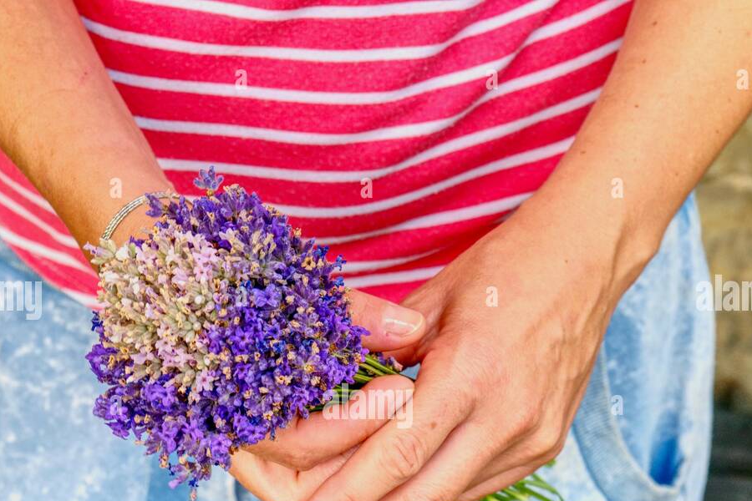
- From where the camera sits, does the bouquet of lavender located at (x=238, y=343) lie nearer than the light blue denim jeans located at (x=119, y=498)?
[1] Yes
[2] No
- 1
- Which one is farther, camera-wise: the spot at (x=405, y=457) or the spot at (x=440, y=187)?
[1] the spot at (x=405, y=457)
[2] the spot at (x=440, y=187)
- 2
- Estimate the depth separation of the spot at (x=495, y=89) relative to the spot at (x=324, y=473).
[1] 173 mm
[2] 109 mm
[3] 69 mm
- 2
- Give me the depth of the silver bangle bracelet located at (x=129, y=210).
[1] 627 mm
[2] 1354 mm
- 1
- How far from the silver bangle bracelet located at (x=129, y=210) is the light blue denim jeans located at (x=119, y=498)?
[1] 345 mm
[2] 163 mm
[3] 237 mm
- 3
